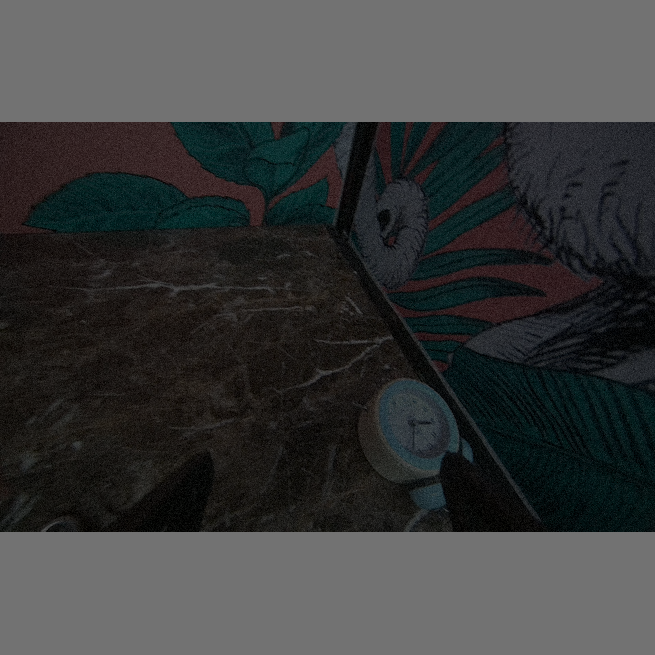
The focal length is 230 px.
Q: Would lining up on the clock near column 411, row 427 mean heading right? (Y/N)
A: Y
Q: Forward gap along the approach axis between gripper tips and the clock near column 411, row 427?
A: 8.7 centimeters
